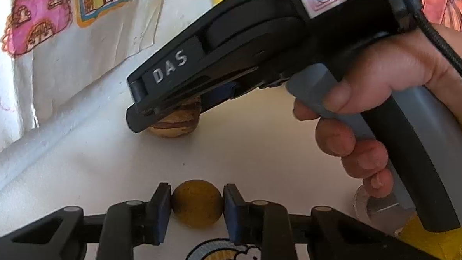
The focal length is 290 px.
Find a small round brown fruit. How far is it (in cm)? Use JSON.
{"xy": [197, 201], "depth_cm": 13.2}
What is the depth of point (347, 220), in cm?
8.3
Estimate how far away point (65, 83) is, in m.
0.164
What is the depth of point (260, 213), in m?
0.102
